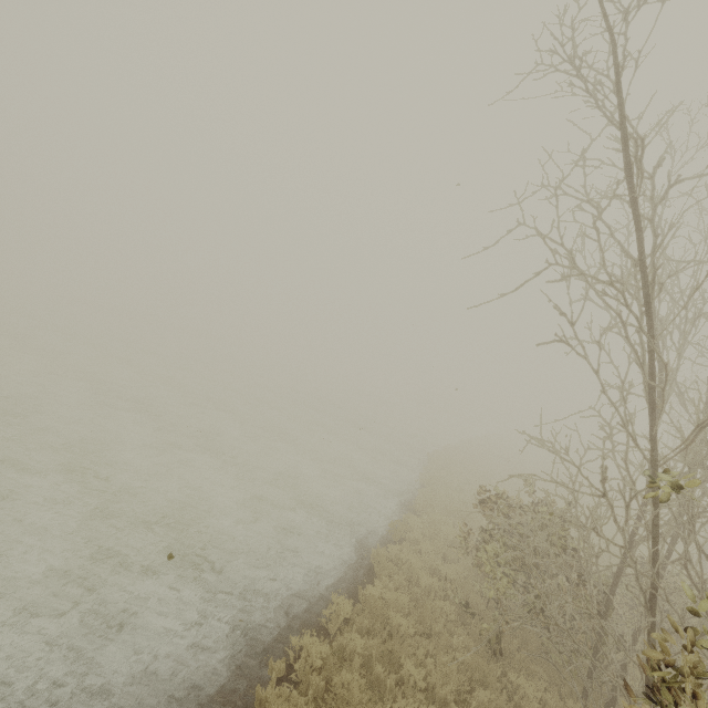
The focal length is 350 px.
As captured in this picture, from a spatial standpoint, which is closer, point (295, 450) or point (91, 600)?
point (91, 600)

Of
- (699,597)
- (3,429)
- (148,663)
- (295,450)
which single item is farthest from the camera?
(295,450)

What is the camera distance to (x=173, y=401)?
71.8ft

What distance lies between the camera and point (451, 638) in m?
7.74

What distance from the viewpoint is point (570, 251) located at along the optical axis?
492 cm

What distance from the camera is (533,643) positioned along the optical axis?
7.95m

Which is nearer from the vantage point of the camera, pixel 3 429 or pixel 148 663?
pixel 148 663

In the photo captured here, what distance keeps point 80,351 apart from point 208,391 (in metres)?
10.7

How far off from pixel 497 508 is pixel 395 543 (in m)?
4.79

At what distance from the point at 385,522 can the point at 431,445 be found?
1825 centimetres

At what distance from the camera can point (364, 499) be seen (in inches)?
594

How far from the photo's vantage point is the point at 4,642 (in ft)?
18.6

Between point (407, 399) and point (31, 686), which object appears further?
point (407, 399)

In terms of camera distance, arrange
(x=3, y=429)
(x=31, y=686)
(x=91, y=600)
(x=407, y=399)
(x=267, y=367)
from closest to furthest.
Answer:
(x=31, y=686) → (x=91, y=600) → (x=3, y=429) → (x=267, y=367) → (x=407, y=399)

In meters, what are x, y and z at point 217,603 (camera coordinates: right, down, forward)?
(-2.88, 5.25, 7.45)

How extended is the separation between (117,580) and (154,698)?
121 inches

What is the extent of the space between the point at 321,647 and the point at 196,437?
13.2m

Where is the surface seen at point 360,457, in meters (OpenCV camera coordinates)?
(0.36, 6.20, 21.20)

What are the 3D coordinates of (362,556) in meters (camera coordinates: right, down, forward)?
(0.25, 6.00, 10.47)

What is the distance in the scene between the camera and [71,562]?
25.3ft

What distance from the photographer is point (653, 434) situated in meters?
4.61

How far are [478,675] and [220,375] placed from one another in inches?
1261
